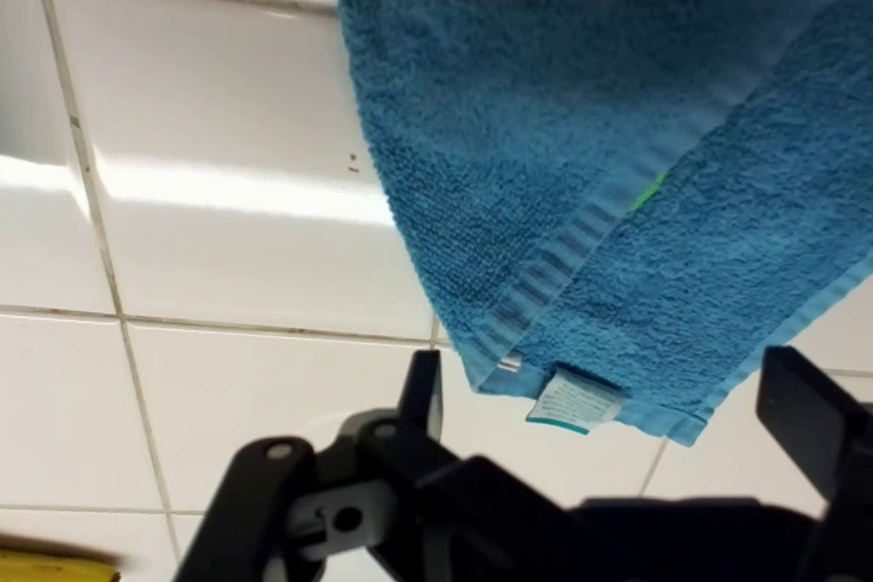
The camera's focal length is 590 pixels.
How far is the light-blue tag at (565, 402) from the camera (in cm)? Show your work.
True size ≈ 3.2 cm
Endpoints: (541, 393), (611, 420)
Apparent size = √((611 − 541)² + (420 − 393)²) = 75 px
Depth = focal length × true size ÷ apparent size = 590 × 3.2 ÷ 75 = 25.2 cm
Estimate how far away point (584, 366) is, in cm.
23.5
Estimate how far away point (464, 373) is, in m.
0.240
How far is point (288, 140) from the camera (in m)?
0.182
